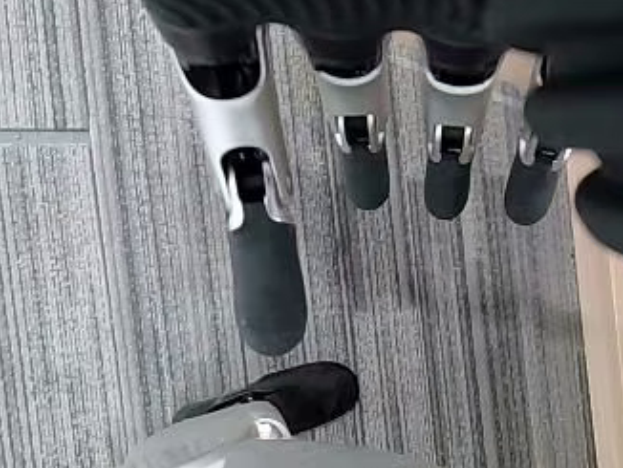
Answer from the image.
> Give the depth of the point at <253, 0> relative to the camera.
Approx. 0.08 m.
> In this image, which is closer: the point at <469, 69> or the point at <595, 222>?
The point at <595, 222>.
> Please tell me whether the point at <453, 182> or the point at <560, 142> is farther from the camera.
The point at <453, 182>.
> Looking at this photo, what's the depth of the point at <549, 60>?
Approx. 0.06 m.
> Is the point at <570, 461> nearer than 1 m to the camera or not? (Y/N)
Y.
